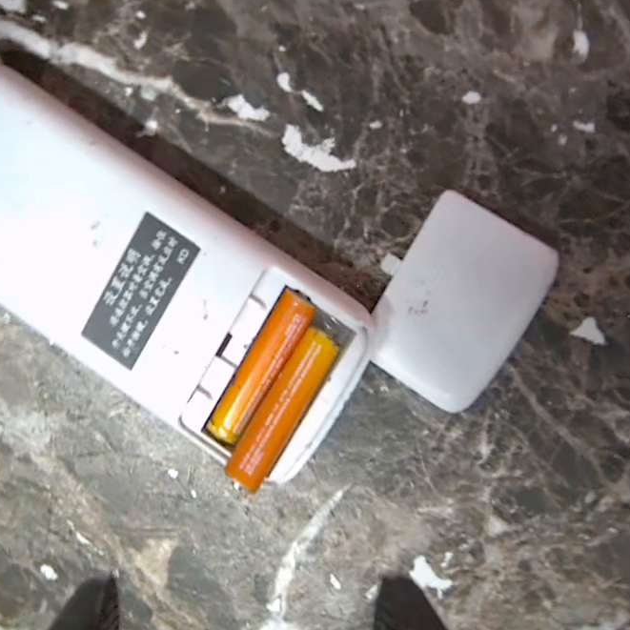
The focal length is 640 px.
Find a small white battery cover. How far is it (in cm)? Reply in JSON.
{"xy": [473, 280], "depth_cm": 16.9}
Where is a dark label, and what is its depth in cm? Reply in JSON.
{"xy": [149, 272], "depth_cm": 17.1}
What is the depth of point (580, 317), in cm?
17.1
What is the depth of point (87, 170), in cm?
17.1
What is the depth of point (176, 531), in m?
0.20
